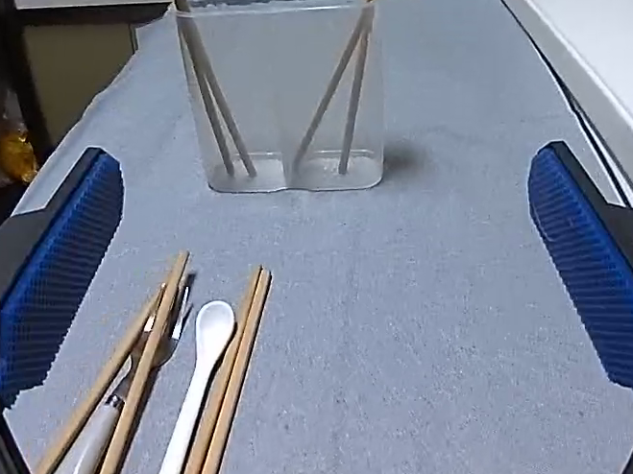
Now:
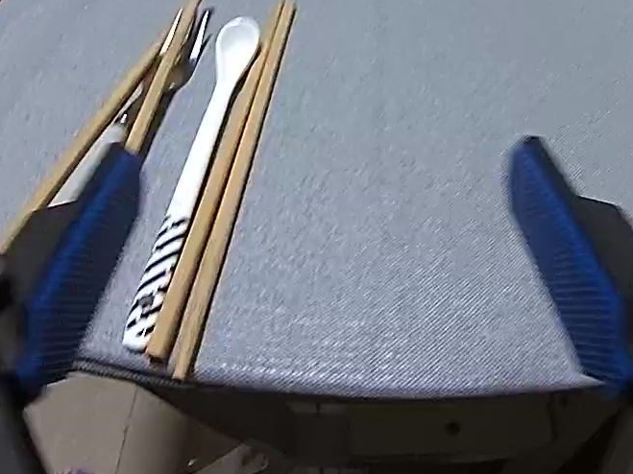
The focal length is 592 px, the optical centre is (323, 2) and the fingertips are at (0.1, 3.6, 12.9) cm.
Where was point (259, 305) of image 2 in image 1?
out of view
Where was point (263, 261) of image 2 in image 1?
out of view
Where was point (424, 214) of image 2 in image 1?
out of view
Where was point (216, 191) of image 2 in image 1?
[194, 472]
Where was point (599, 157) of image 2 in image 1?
[535, 439]
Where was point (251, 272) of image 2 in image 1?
out of view
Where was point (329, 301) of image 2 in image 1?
out of view
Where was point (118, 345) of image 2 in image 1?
out of view
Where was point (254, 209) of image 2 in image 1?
out of view
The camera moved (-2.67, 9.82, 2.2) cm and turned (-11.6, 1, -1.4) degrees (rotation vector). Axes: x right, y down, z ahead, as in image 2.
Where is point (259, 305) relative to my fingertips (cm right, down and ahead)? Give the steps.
In image 1: out of view, so can't triangulate
Depth: about 18.1 cm
Right of the camera: about -2.2 cm
Down from the camera: about 10.3 cm
From the fingertips = (right, down, depth) - fingertips = (-2.2, 10.3, 18.1) - (0.1, 3.6, 12.9) = (-2.3, 6.7, 5.2) cm
Between the fingers? no
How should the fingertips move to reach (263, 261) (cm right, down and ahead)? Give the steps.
In image 1: out of view, so can't triangulate
Depth: about 19.8 cm
Right of the camera: about -2.2 cm
Down from the camera: about 9.3 cm
From the fingertips = (right, down, depth) - fingertips = (-2.2, 9.3, 19.8) - (0.1, 3.6, 12.9) = (-2.3, 5.7, 6.9) cm
Between the fingers? no
